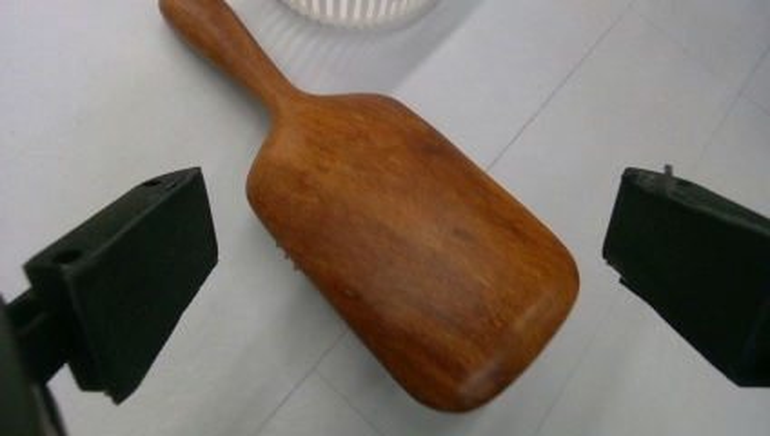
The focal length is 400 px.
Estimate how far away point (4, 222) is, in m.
0.163
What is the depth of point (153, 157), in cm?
18.1
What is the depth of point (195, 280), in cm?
8.1
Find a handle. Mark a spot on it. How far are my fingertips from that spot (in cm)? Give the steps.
Where the fingertips would meet: pixel (402, 201), depth ≈ 10.8 cm
Handle: pixel (204, 20), depth ≈ 18.5 cm
Forward = object depth − fingertip depth = 18.5 − 10.8 = 7.7 cm
Right of the fingertips ≈ -9.0 cm
Down from the fingertips ≈ -8.9 cm
Straight-line distance = √(forward² + right² + down²) = √(7.7² + (-9.0)² + (-8.9)²) = 14.8 cm
